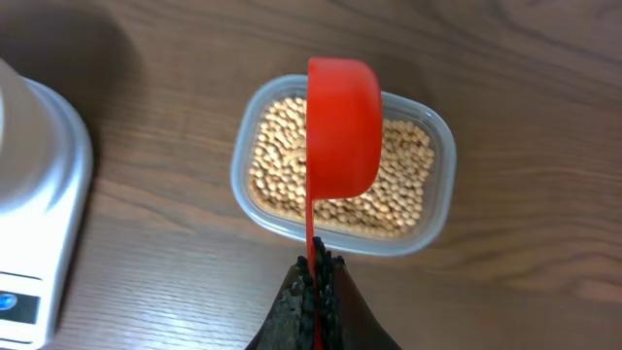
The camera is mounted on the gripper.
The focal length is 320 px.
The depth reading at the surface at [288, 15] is 31 cm.
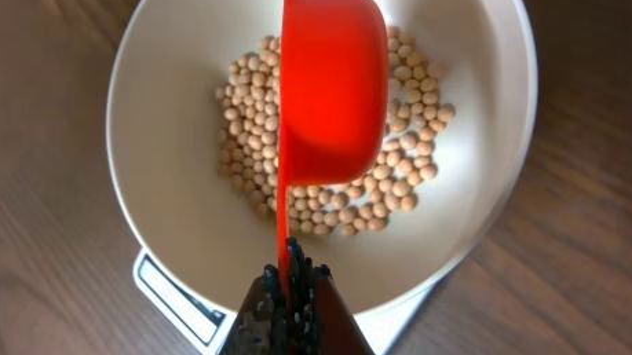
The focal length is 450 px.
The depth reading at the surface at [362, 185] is 21 cm.
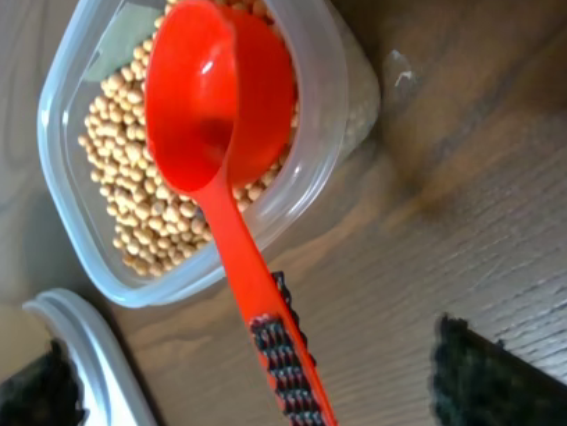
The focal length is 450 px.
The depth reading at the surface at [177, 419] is 32 cm.
